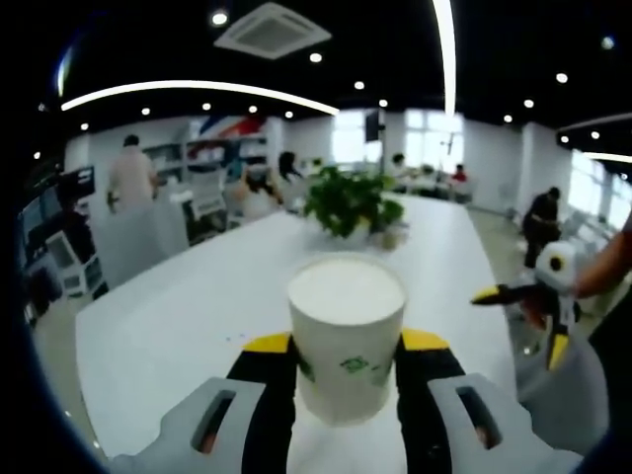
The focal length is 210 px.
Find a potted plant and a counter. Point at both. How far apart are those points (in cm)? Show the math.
Potted plant: pixel (347, 201), depth ≈ 66.9 cm
Counter: pixel (197, 307), depth ≈ 46.3 cm
Offset across the image ≈ 51.5 cm
Depth offset = 66.9 - 46.3 = 20.6 cm
Distance = √(offset across the image² + depth offset²) = √(51.5² + 20.6²) = 55.5 cm
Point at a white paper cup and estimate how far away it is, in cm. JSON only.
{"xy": [347, 336], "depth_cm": 6.9}
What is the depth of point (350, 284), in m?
0.087
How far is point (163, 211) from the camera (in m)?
0.692
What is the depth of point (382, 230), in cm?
82.2
